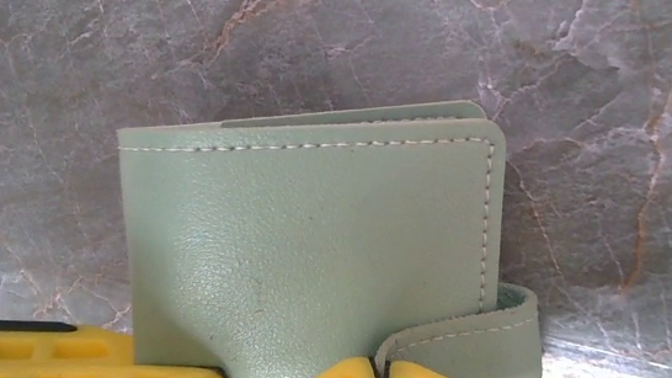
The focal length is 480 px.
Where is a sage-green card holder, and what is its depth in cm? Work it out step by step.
Location: (305, 241)
Opposite edges: (132, 280), (498, 251)
Span in pixels = √((498 - 132)² + (280 - 251)²) = 367 px
Actual span ≈ 7.5 cm
Distance from the camera = focal length × actual span / span in pixels = 480 × 7.5 / 367 = 9.8 cm
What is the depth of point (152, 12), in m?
0.127
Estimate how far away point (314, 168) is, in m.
0.087
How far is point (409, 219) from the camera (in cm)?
8.9
